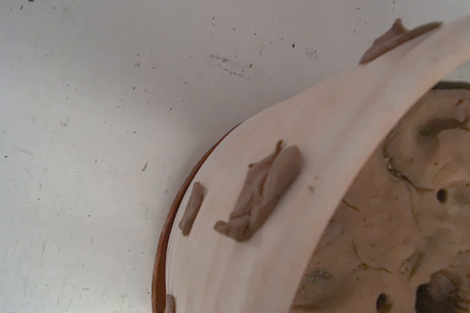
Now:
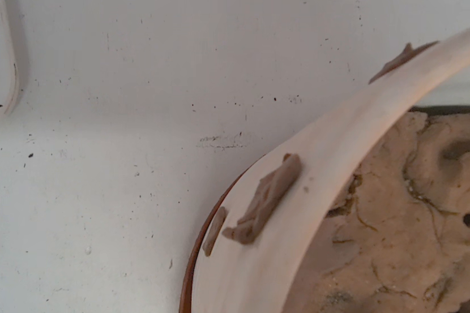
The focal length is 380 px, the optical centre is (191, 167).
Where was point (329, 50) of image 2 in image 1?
[357, 20]
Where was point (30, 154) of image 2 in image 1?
out of view
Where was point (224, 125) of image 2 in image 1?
[237, 50]
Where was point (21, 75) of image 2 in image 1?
out of view
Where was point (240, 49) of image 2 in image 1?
out of view
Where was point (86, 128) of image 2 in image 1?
out of view
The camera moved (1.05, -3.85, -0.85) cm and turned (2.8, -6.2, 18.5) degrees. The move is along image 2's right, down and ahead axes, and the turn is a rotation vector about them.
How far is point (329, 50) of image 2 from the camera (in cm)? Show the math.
In image 1: (357, 20)
Lens distortion: small, but non-square pixels can throw off triangulation
Depth by eye ≈ 24.4 cm
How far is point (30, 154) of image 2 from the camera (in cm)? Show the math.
In image 1: out of view, so can't triangulate
Depth by eye ≈ 21.7 cm
